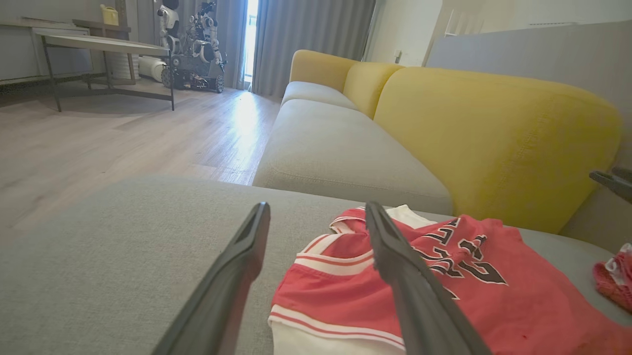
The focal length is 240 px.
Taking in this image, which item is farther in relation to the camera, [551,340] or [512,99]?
[512,99]

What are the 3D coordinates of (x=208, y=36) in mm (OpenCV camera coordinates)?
(-1270, -1804, 2786)

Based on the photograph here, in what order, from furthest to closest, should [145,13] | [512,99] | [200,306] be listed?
[145,13] → [512,99] → [200,306]

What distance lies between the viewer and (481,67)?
1.137m

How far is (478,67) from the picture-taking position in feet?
3.794

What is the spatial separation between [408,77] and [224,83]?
2880 millimetres

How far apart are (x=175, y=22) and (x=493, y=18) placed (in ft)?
10.678

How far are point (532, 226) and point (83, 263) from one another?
936mm

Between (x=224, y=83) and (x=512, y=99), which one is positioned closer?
(x=512, y=99)

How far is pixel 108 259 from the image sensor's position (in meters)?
0.243

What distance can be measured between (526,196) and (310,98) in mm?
1404

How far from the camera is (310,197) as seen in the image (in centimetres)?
44.3

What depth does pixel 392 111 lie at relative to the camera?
130.8cm

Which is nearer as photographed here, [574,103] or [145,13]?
[574,103]

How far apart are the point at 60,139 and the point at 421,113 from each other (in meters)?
1.773

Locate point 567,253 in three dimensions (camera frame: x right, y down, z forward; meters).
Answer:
(0.475, 0.122, 0.432)

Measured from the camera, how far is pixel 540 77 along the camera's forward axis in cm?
83.4

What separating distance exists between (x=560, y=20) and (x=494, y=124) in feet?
3.111

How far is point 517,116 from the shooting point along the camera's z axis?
573 mm

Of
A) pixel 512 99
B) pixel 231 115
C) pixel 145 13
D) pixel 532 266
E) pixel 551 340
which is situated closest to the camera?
pixel 551 340

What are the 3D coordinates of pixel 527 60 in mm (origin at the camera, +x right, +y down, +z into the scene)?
(821, -501, 895)

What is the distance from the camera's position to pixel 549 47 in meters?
0.806

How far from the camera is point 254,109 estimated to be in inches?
100.05
